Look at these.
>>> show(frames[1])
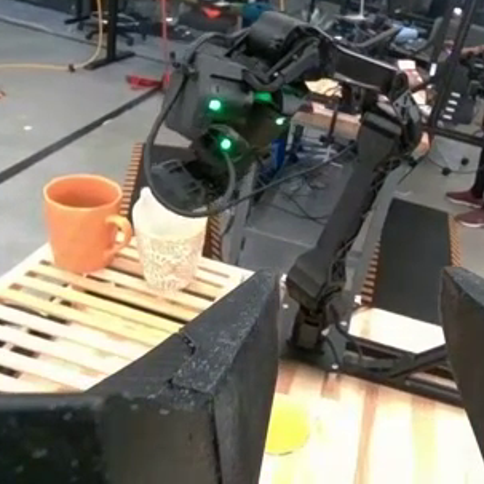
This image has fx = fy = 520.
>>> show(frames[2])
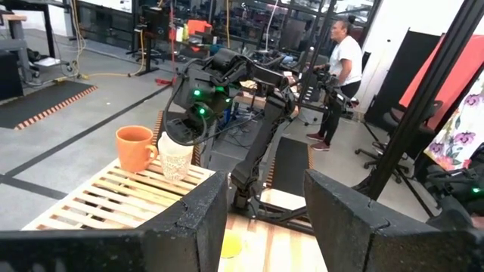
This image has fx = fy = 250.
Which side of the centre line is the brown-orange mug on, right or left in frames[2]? left
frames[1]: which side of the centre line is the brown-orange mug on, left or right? left
